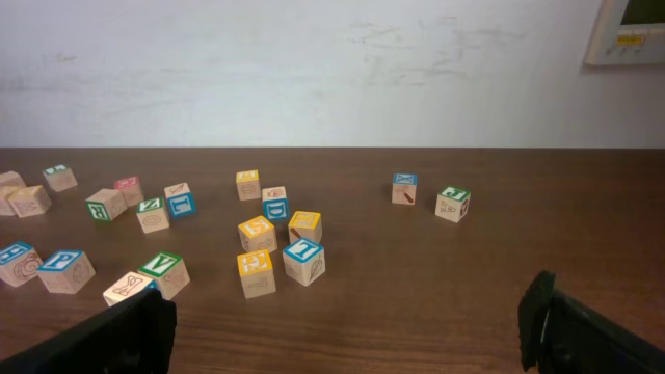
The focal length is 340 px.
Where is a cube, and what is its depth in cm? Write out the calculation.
Position in the image: (303, 254)
Endpoints: (288, 274), (321, 246)
Apparent size = √((321 − 288)² + (274 − 246)²) = 43 px
True size ≈ 4.4 cm
Depth = focal length × true size ÷ apparent size = 340 × 4.4 ÷ 43 = 34.8 cm
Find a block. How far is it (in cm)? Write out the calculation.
Position in the image: (255, 264)
Endpoints: (252, 253), (261, 296)
Apparent size = √((261 − 252)² + (296 − 253)²) = 44 px
True size ≈ 4.1 cm
Depth = focal length × true size ÷ apparent size = 340 × 4.1 ÷ 44 = 31.7 cm
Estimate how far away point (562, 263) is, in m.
0.34
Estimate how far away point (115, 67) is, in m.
0.60
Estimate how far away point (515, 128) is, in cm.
58.3
